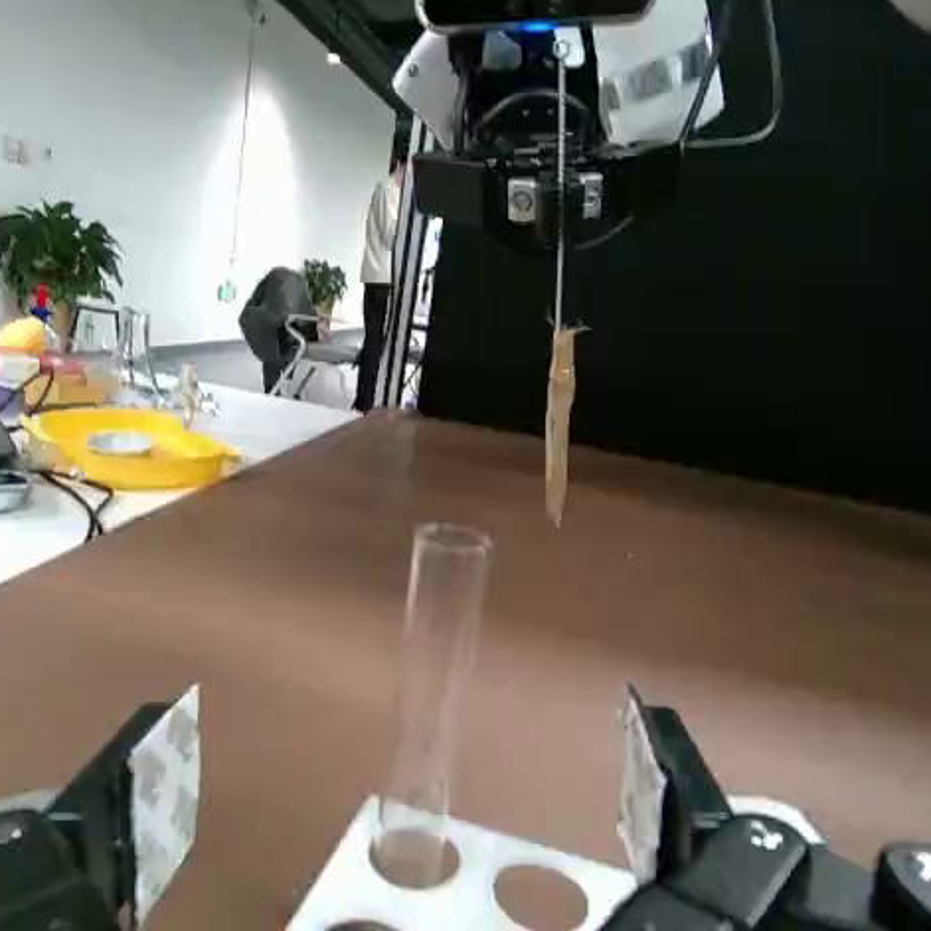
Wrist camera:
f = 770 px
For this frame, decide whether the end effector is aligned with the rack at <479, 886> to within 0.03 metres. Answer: no
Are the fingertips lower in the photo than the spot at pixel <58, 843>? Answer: no
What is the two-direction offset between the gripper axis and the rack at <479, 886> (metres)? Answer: right 0.014 metres; down 0.052 metres
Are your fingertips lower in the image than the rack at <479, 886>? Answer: no
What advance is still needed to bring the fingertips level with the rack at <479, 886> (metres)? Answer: approximately 0.019 metres
